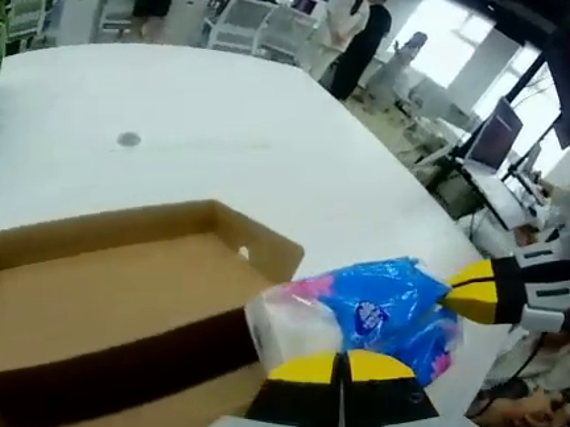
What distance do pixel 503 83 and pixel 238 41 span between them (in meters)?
4.012

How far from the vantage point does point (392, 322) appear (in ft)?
0.418

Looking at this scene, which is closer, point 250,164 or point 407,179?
point 250,164

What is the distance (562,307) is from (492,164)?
2.980 feet

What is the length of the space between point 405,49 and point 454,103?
1.232m

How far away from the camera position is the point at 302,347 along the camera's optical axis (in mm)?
119

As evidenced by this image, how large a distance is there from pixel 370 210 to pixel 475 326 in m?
0.305

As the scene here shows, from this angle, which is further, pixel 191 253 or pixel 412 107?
pixel 412 107

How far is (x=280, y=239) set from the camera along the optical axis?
242 millimetres

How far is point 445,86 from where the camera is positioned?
3805mm

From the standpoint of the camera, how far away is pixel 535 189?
1182 millimetres

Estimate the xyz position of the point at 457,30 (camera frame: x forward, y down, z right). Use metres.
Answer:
(3.445, -3.356, 2.807)

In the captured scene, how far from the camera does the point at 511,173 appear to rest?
1.315m

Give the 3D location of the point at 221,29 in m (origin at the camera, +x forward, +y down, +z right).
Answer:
(2.004, -1.581, -0.641)

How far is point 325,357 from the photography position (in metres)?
0.097

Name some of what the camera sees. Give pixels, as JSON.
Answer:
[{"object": "open brown cardboard shoe box", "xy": [82, 295]}]

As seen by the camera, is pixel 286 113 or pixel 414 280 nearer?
pixel 414 280

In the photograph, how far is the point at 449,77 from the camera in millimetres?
3720
